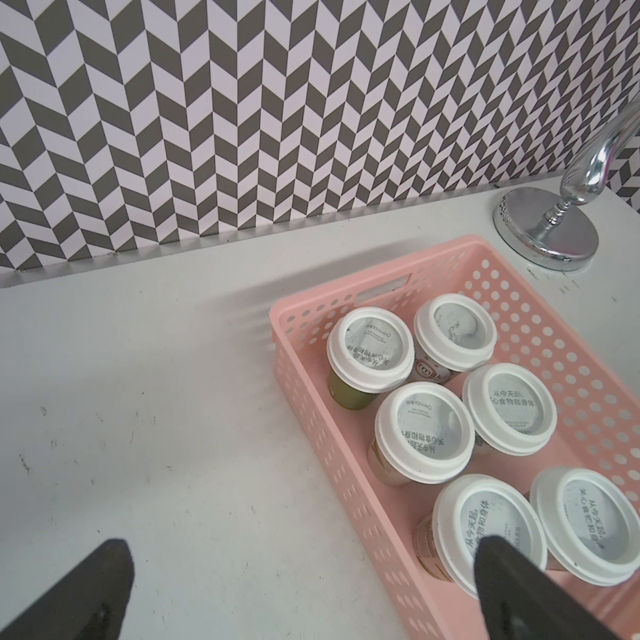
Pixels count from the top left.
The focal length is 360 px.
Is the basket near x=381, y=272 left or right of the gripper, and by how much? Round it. 4 inches to the right.
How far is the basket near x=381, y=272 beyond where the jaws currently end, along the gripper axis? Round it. 10 inches.
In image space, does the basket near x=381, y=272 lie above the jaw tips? Yes.
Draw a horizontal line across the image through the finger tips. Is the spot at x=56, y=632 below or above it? Below.
